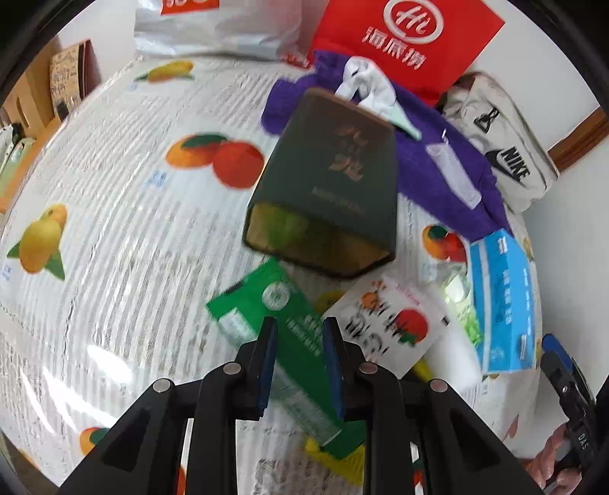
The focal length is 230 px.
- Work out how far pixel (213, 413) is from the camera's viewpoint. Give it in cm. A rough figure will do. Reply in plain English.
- 5 cm or so.
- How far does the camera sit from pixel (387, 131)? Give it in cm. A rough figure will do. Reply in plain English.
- The depth is 15 cm.
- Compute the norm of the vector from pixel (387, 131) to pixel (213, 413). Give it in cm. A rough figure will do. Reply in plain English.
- Approximately 19 cm.
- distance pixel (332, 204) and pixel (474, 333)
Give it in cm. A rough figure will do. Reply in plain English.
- approx 19 cm
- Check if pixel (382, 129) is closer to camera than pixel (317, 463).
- No.
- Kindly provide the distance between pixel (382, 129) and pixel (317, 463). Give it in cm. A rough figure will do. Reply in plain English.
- Somewhere around 25 cm.
